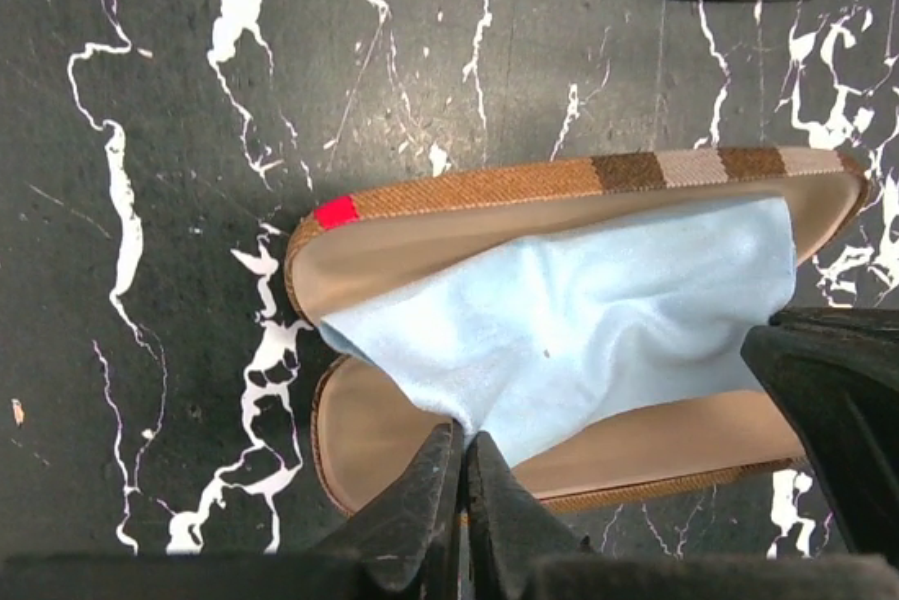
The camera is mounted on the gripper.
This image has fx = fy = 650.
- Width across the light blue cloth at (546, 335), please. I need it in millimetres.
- about 48 millimeters
